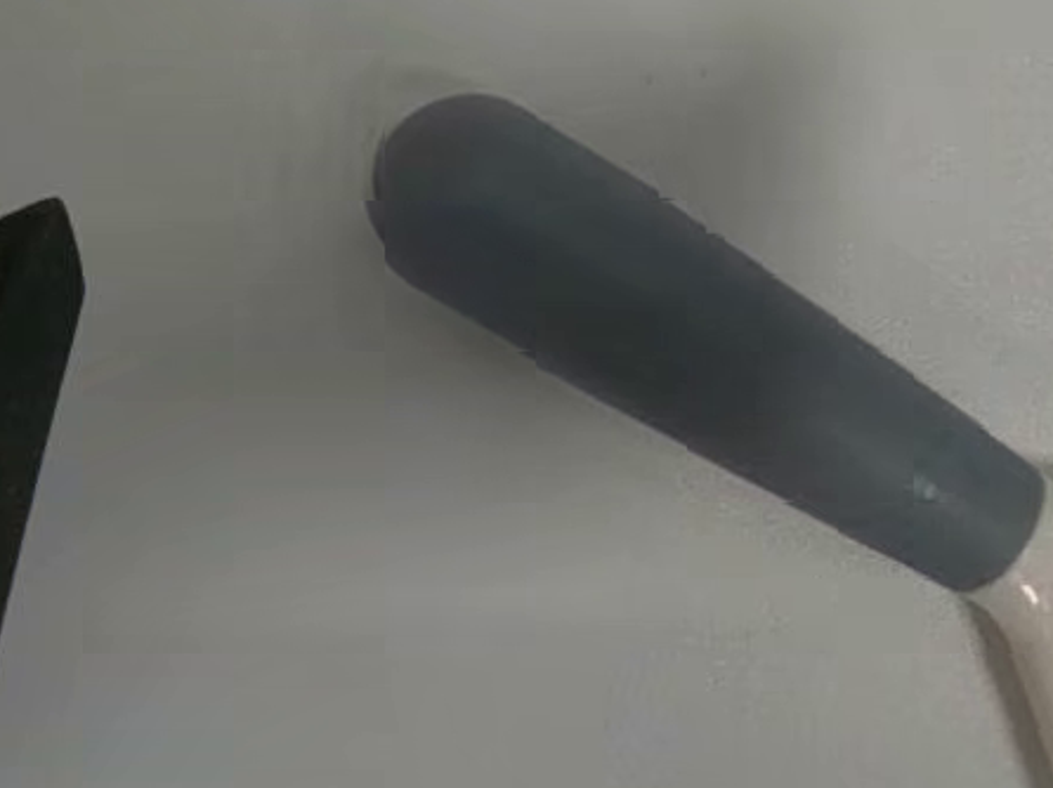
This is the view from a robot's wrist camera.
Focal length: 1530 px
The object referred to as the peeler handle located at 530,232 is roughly 8.9 cm long.
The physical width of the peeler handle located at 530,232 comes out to 2.2 cm.
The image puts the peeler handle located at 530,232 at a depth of 16.7 cm.
